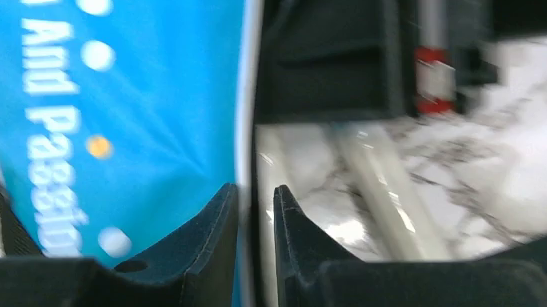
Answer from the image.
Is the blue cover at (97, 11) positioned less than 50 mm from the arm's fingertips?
No.
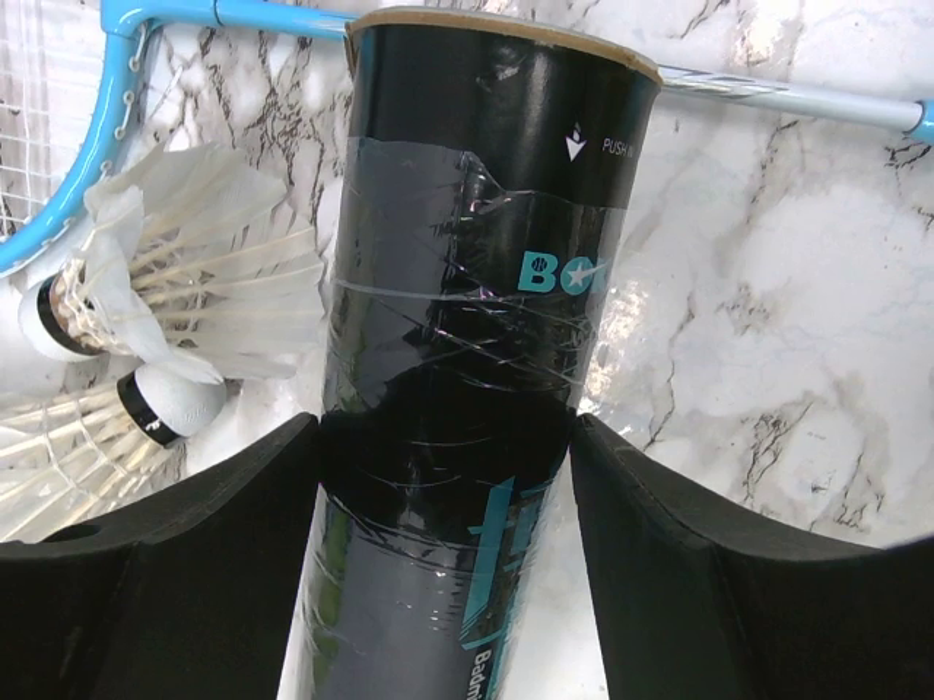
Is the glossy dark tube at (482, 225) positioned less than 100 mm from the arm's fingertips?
Yes.
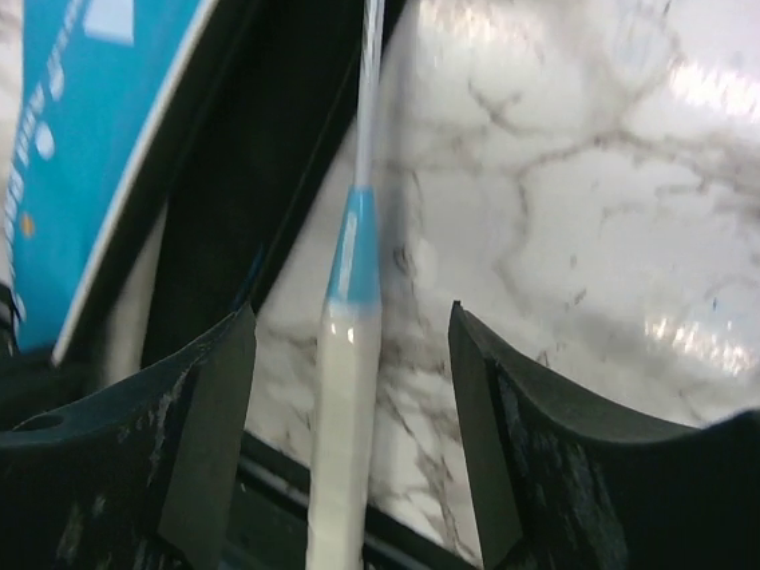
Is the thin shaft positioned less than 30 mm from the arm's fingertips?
No.
